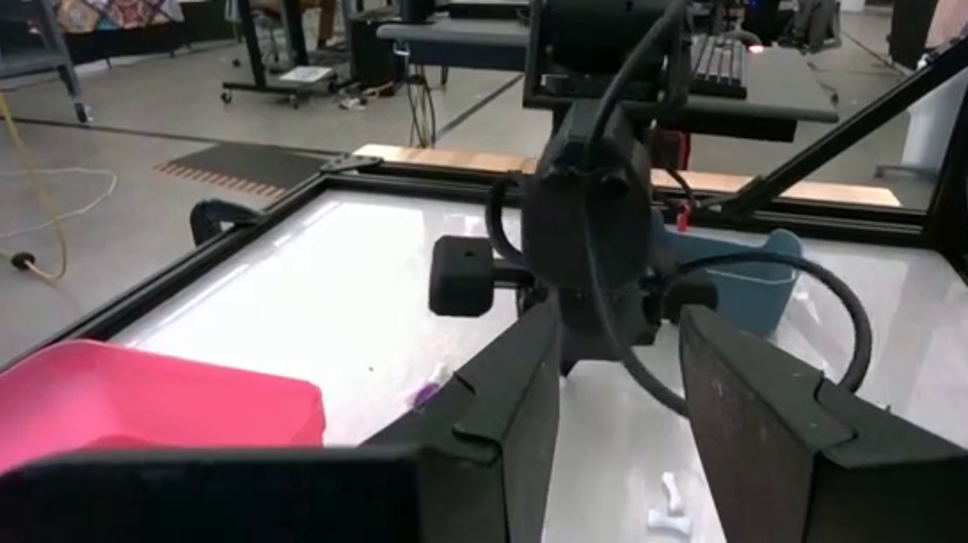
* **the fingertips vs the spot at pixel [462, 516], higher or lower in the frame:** higher
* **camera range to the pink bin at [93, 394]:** 35.0 centimeters
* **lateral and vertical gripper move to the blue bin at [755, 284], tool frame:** right by 13.1 centimeters / down by 13.6 centimeters
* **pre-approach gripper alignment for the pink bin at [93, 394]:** left by 30.4 centimeters / down by 16.0 centimeters
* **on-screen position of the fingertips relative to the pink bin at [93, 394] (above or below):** above
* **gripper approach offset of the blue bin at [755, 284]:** 30.5 centimeters
